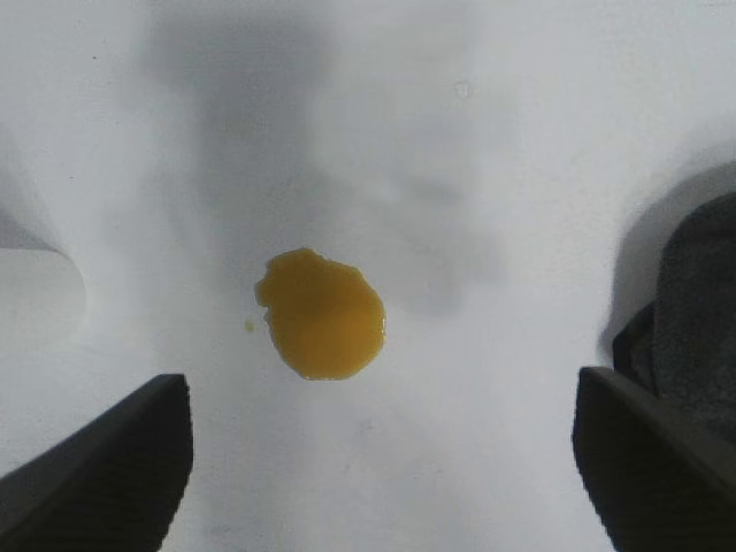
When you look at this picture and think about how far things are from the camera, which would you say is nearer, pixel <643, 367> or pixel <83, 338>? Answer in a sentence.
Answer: Between pixel <643, 367> and pixel <83, 338>, the one more in the foreground is pixel <643, 367>.
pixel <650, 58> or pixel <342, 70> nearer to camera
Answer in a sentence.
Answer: Weighing pixel <650, 58> against pixel <342, 70> for camera distance, the nearer is pixel <650, 58>.
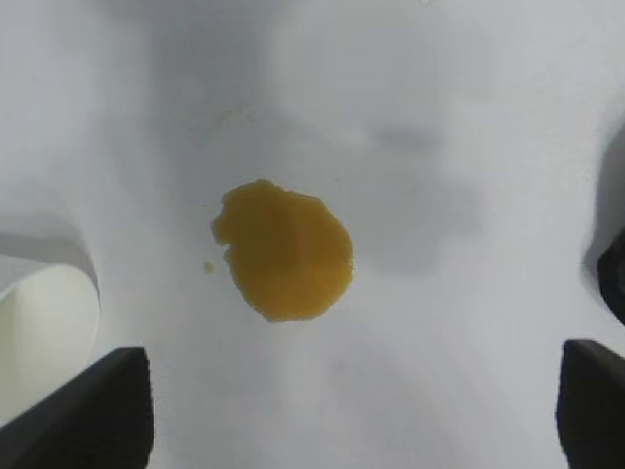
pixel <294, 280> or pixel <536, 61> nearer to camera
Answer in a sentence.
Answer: Weighing pixel <294, 280> against pixel <536, 61> for camera distance, the nearer is pixel <536, 61>.
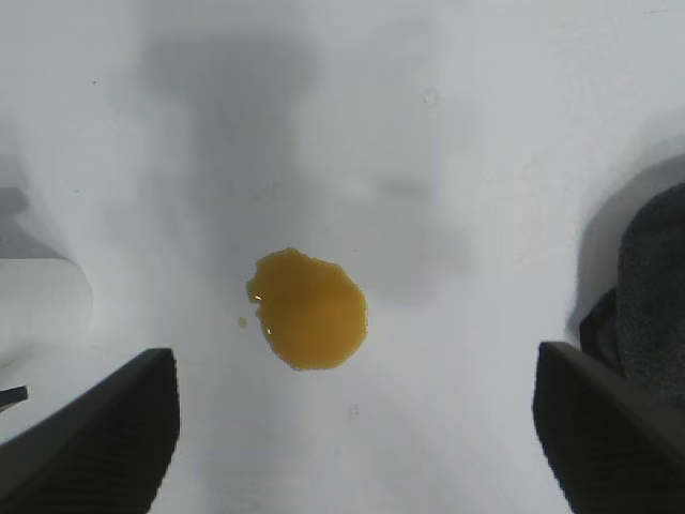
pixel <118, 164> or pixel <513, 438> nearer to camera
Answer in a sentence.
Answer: Weighing pixel <118, 164> against pixel <513, 438> for camera distance, the nearer is pixel <513, 438>.
